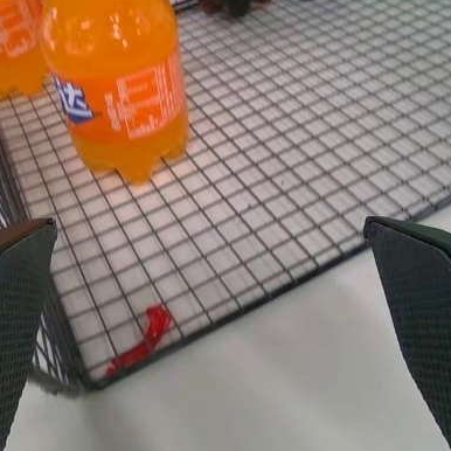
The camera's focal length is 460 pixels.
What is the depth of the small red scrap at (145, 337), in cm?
18.3
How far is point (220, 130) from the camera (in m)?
0.27
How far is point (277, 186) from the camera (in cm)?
23.2
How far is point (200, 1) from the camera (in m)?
0.36
